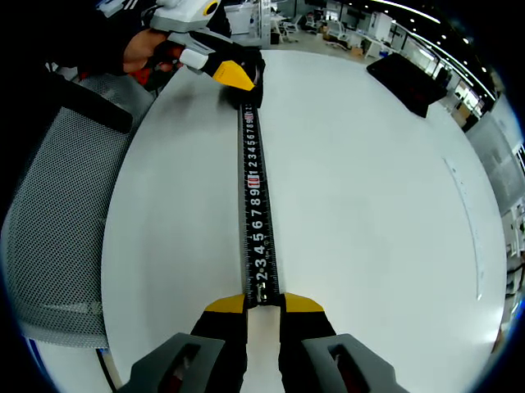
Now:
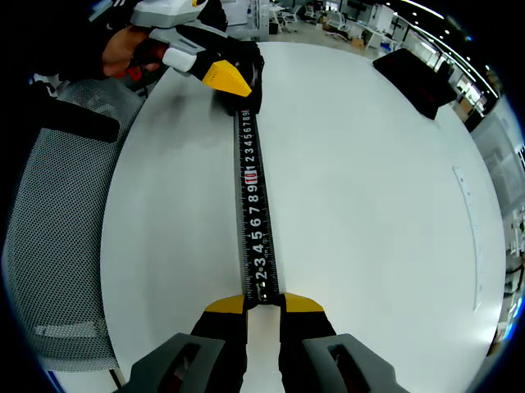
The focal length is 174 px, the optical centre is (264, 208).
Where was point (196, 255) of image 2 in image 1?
[199, 226]
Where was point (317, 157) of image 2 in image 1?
[313, 145]
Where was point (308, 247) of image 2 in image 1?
[305, 219]
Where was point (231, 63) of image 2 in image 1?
[237, 63]
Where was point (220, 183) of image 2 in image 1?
[225, 164]
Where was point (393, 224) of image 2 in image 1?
[386, 204]
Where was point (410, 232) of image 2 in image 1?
[404, 212]
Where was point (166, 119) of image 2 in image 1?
[176, 113]
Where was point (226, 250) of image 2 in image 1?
[228, 220]
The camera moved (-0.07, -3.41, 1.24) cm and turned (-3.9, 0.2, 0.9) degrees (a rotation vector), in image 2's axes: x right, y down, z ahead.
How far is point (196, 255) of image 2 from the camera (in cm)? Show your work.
Match in image 1: (199, 226)
Lens distortion: too large to triangulate
Estimated depth ~ 13.8 cm
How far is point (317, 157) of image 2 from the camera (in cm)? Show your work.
Match in image 1: (313, 145)
Lens distortion: too large to triangulate
Estimated depth ~ 17.0 cm
